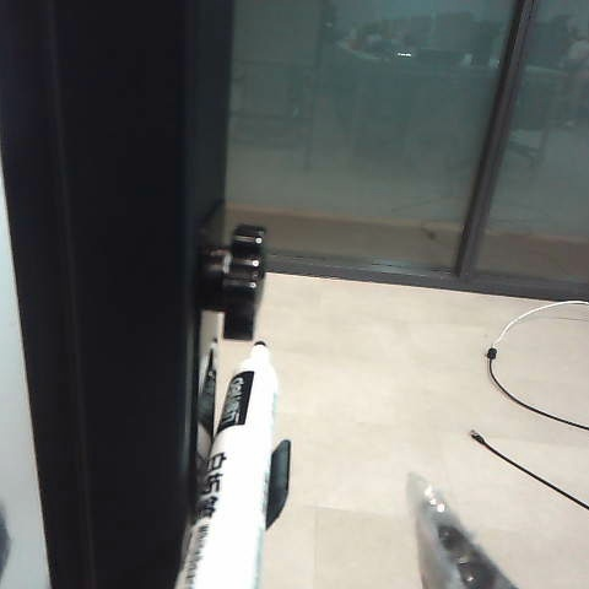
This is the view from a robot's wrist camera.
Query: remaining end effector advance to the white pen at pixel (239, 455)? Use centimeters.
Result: Approximately 2.6 centimeters.
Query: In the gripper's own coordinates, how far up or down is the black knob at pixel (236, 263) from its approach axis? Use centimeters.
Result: Shift 3.4 centimeters up.
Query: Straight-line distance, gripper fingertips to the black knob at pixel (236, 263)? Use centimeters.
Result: Distance is 4.3 centimeters.
